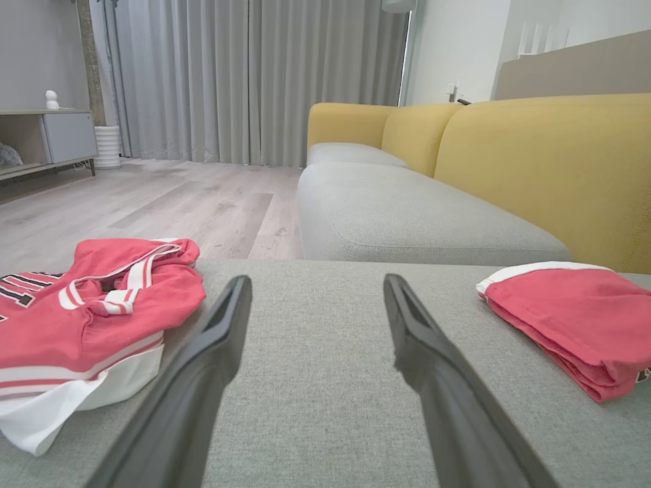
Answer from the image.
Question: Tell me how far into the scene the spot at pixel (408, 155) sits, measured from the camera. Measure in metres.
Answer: The depth is 2.1 m.

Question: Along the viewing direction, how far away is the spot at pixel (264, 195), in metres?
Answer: About 2.4 m.

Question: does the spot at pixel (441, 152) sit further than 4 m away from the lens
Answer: No

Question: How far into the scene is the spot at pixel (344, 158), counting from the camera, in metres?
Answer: Approximately 1.9 m.

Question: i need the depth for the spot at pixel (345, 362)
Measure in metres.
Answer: 0.3 m.

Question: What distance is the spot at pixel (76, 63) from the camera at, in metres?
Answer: The camera is 2.7 m from the spot at pixel (76, 63).

